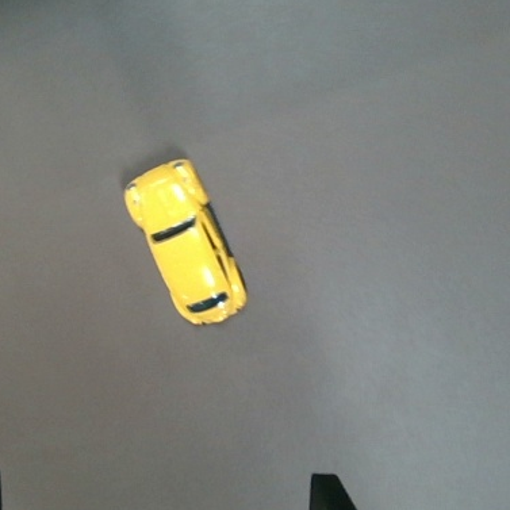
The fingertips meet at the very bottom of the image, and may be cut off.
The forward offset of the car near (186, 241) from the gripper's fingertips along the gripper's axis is 160 mm.
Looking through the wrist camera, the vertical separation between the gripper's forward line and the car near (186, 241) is 86 mm up.
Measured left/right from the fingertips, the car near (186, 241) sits 8 mm right.
